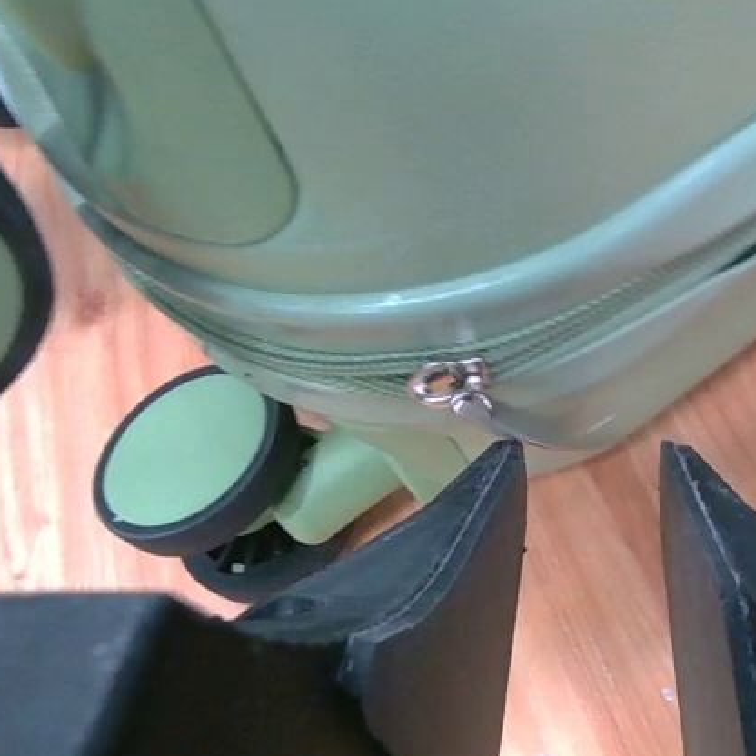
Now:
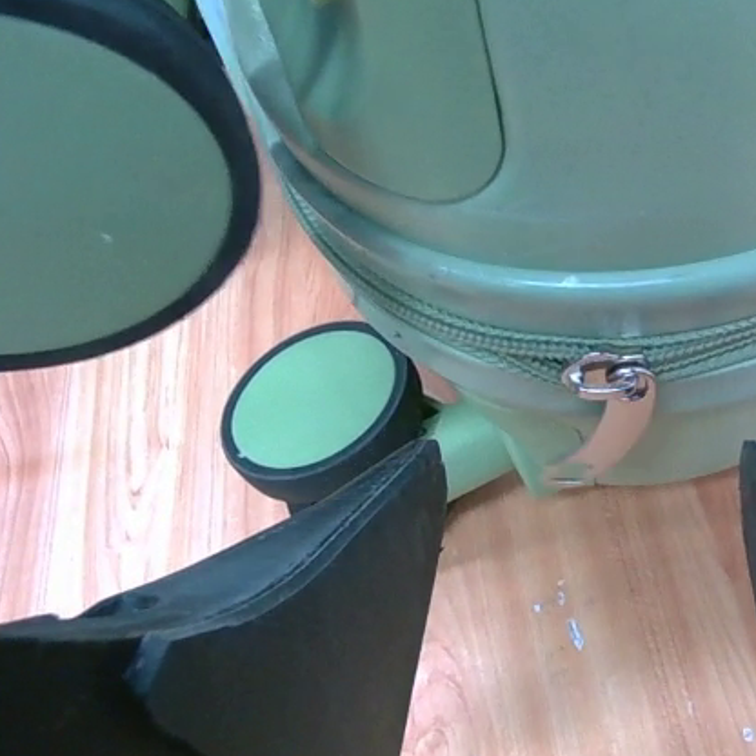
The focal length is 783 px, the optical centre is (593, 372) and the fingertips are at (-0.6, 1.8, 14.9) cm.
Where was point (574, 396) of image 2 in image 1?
[426, 406]
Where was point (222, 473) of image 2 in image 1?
[107, 540]
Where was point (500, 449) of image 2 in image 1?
[384, 468]
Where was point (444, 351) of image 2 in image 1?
[295, 384]
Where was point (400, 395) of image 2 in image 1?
[274, 430]
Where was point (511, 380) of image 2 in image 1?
[367, 401]
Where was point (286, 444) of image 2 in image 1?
[163, 499]
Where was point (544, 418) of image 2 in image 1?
[416, 432]
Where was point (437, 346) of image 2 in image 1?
[287, 380]
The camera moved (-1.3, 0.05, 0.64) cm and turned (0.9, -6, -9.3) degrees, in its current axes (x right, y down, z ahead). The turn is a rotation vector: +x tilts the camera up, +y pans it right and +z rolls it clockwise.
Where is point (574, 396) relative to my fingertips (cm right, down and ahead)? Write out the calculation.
In image 1: (426, 406)
Lens distortion: small
Without the rotation = (426, 406) rotated by (-0.9, 6, 9.3) degrees = (506, 397)
Parallax in x = 506 − 574 = -68 px
Pixels from centre = 506 − 593 = -87 px
Depth = (focal length × move right − pixels from centre × move ahead) / parallax = (783 × (-1.3) − (-87) × 0.64) / (-68) = (-1017.9 − (-55.68)) / (-68) = -962.22 / (-68) = 14.2 cm
Right of the camera = (x − centre x) × depth / focal length = (574 − 593) × 14.2 / 783 = -0.3 cm
Down from the camera = (y − centre y) × depth / focal length = (396 − 372) × 14.2 / 783 = 0.4 cm
From the fingertips = (right, down, depth) − fingertips = (-0.3, 0.4, 14.2) − (-0.6, 1.8, 14.9) = (0.3, -1.4, -0.7) cm
Between the fingers? maybe
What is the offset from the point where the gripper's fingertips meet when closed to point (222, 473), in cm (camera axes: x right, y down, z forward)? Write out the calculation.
In image 1: (107, 540)
Lens distortion: small, but the shift is too small to rely on once the turn is undone
Depth ≈ 25.6 cm
Right of the camera = (x − centre x) × depth / focal length = (222 − 593) × 25.6 / 783 = -12.1 cm
Down from the camera = (y − centre y) × depth / focal length = (473 − 372) × 25.6 / 783 = 3.3 cm
From the fingertips = (right, down, depth) − fingertips = (-12.1, 3.3, 25.6) − (-0.6, 1.8, 14.9) = (-11.5, 1.5, 10.7) cm
Between the fingers? no
